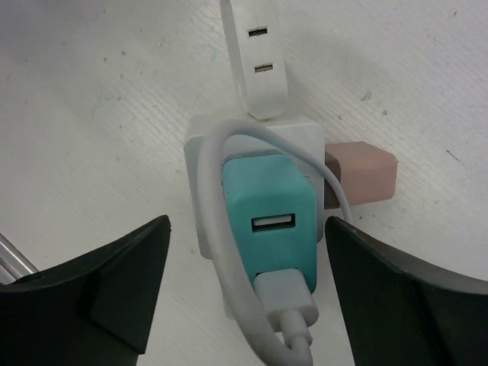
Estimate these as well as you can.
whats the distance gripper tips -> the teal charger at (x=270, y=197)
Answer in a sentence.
The fingertips are 2.7 in from the teal charger at (x=270, y=197).
